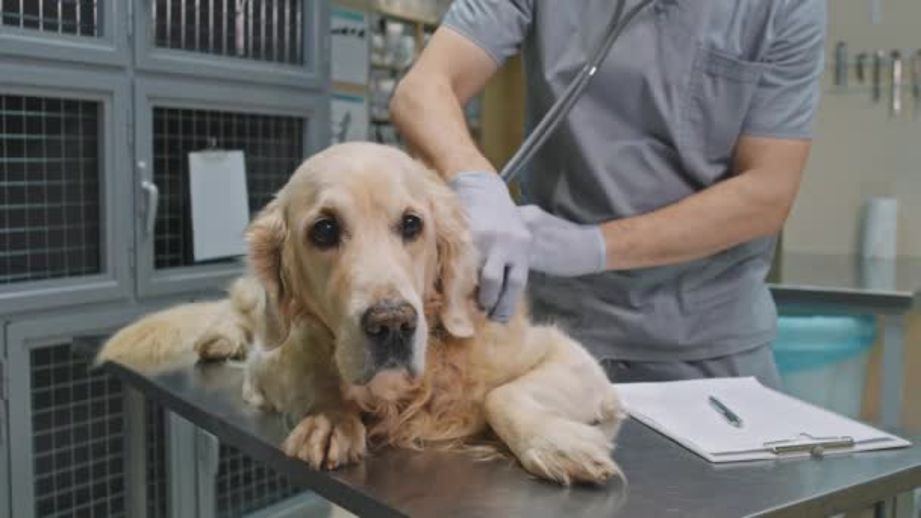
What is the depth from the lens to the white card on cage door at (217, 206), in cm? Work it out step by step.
Edge pixels: (215, 149), (222, 258)
Actual size across the line of sight ≈ 31.5 cm
Apparent size = sqrt((222 - 215)^2 + (258 - 149)^2) = 109 px
Focal length ≈ 870 px
Depth = focal length * actual size / apparent size = 870 * 31.5 / 109 = 251.4 cm
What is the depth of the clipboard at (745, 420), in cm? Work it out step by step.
Edge pixels: (615, 385), (911, 443)
Actual size across the line of sight ≈ 35.3 cm
Apparent size = sqrt((911 - 615)^2 + (443 - 385)^2) = 302 px
Depth = focal length * actual size / apparent size = 870 * 35.3 / 302 = 101.7 cm
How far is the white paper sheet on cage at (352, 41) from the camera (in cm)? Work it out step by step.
Edge pixels: (349, 9), (349, 83)
Actual size across the line of sight ≈ 26.9 cm
Apparent size = 83 - 9 = 74 px
Depth = focal length * actual size / apparent size = 870 * 26.9 / 74 = 316.3 cm
